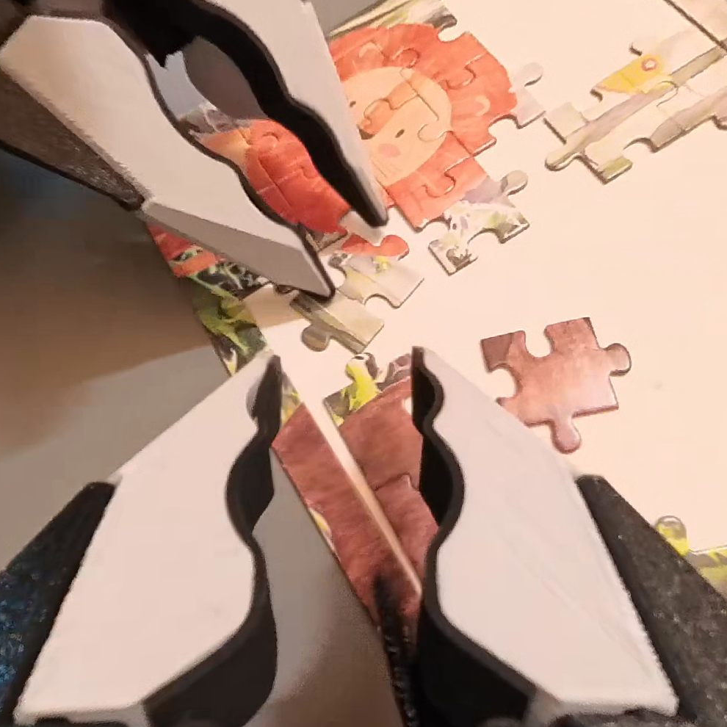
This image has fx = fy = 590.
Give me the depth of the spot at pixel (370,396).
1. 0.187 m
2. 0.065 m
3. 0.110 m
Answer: 1
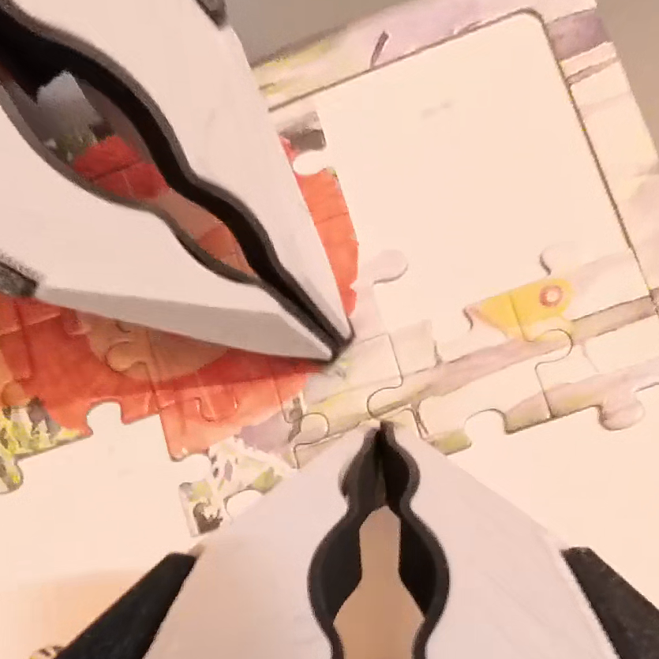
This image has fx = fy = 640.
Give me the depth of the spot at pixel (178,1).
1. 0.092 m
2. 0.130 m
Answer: 2
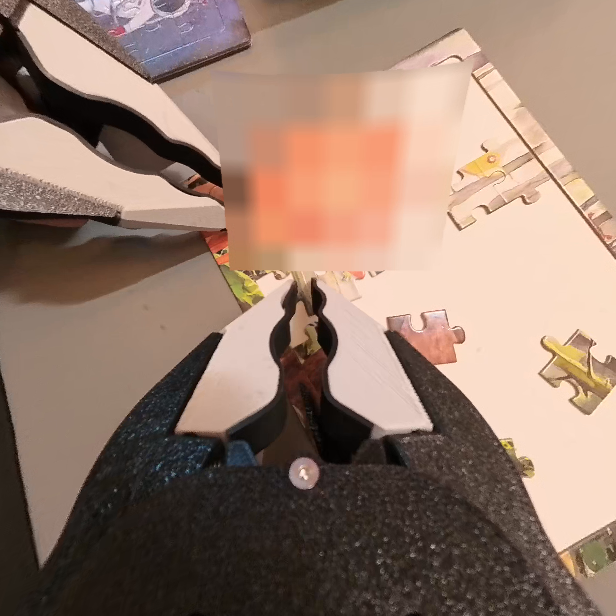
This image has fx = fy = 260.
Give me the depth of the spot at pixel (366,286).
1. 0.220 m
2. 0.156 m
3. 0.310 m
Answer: 2
